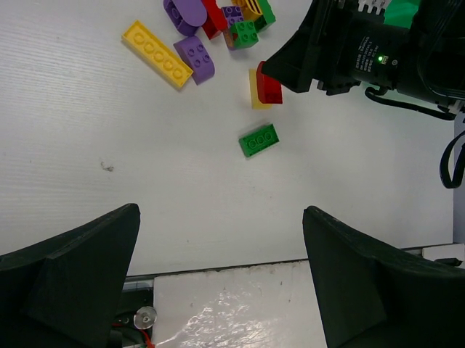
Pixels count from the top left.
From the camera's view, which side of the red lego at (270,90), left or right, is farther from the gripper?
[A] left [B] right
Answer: [B]
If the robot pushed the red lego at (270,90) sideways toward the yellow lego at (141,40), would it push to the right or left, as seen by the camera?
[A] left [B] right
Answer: [A]
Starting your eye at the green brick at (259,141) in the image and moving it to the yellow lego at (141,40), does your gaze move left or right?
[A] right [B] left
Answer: [B]
